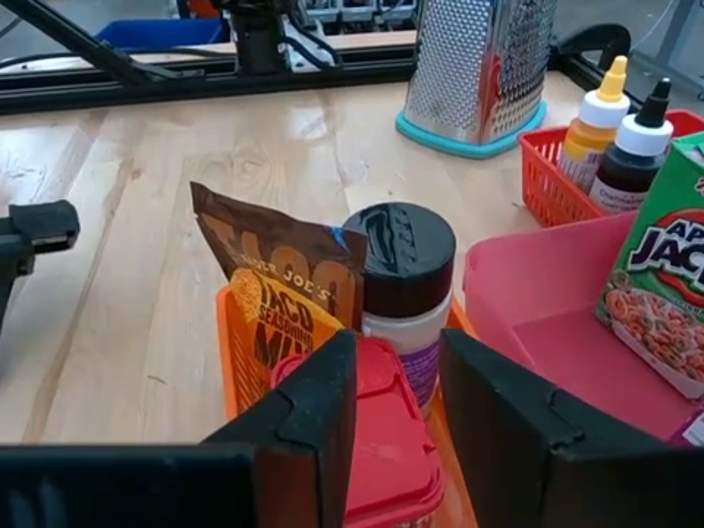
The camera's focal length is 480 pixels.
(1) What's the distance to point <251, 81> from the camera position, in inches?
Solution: around 21.3 inches
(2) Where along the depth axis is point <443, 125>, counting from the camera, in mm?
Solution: around 438 millimetres
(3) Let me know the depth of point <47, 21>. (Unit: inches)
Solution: around 18.4 inches
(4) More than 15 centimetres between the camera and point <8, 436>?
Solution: yes
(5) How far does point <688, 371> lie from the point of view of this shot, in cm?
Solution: around 24.1 centimetres
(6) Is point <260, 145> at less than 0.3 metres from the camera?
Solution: no
